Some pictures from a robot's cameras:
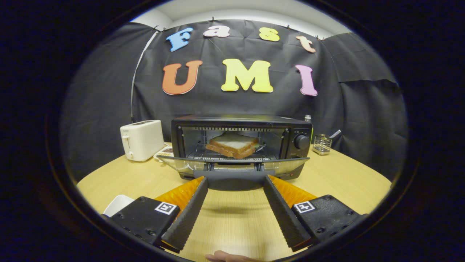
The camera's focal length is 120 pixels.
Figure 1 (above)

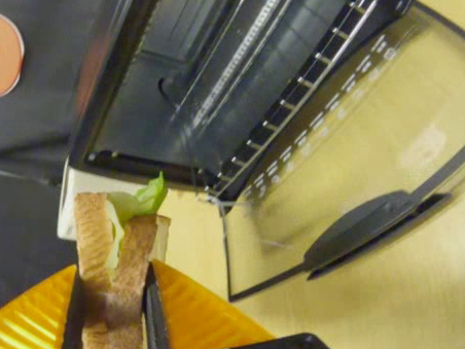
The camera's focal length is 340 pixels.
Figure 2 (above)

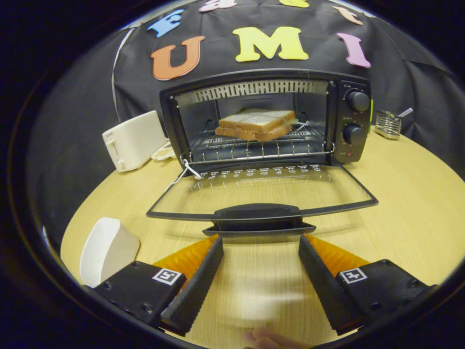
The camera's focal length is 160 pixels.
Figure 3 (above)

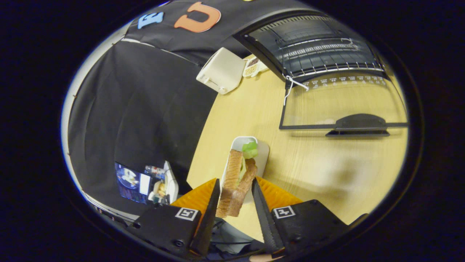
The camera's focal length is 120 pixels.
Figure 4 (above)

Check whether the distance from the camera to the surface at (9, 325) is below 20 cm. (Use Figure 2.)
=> yes
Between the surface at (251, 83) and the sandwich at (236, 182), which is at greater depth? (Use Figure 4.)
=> the surface at (251, 83)
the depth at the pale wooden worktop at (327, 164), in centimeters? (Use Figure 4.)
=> about 15.0 cm
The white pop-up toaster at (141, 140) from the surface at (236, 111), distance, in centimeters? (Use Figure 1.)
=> about 54.0 cm
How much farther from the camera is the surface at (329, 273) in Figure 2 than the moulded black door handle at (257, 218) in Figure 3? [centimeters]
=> 15.6 cm
